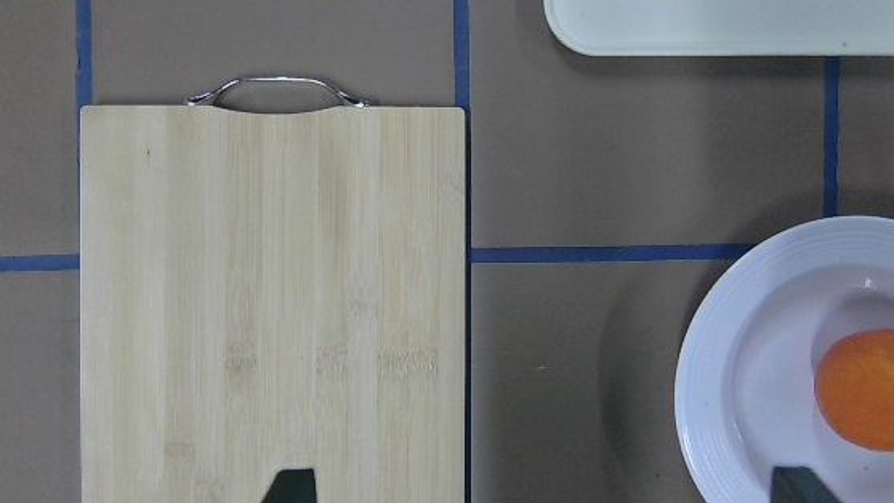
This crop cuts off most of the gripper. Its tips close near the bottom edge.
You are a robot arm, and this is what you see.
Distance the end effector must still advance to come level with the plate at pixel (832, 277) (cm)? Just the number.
30.5
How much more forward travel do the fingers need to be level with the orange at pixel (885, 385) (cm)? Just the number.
25.5
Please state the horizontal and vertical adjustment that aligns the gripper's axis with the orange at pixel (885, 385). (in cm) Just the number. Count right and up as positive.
[+21.9, -6.4]
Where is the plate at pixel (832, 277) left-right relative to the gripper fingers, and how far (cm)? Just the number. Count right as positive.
+21.0
